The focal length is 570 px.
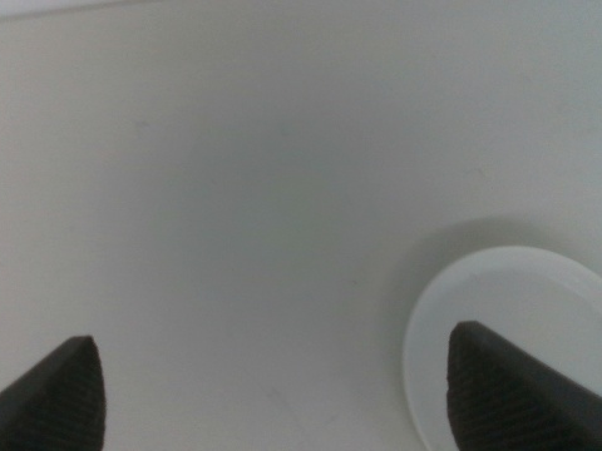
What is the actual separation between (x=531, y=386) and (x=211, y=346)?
0.336m

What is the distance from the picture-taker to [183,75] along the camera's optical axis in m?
0.490

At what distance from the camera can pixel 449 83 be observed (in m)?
0.524

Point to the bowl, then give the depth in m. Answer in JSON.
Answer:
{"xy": [513, 301], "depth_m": 0.443}

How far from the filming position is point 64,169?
442mm

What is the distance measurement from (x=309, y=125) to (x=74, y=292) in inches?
9.16

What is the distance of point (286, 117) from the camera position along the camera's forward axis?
1.598ft

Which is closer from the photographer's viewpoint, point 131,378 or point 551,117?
point 131,378

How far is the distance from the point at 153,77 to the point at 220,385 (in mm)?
267

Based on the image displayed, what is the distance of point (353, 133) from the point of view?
1.607 ft

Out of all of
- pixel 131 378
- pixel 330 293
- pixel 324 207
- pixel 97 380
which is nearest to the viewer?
pixel 97 380

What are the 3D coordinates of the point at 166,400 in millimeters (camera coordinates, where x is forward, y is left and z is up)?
(387, 93, -121)

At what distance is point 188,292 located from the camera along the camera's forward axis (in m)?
0.418

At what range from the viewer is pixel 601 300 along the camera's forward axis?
0.460 m

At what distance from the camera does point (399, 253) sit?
0.452 m

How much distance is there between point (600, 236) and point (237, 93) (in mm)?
324

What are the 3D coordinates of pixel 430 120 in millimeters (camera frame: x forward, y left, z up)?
(506, -113, 92)

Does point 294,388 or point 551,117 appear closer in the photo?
point 294,388
